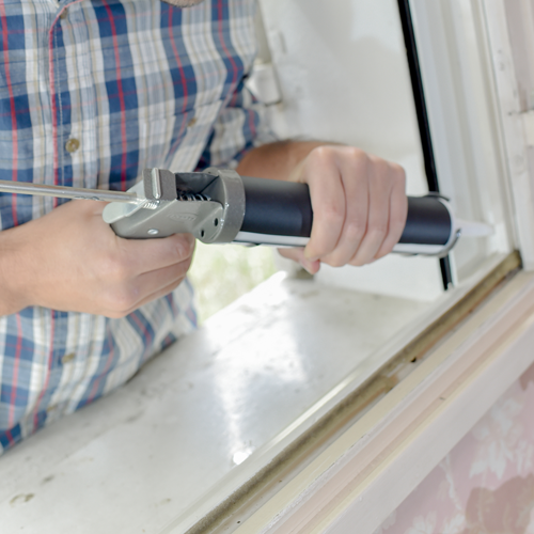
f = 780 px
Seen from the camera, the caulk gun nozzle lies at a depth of 98.0 centimetres.
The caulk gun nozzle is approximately 1.8 centimetres in width.
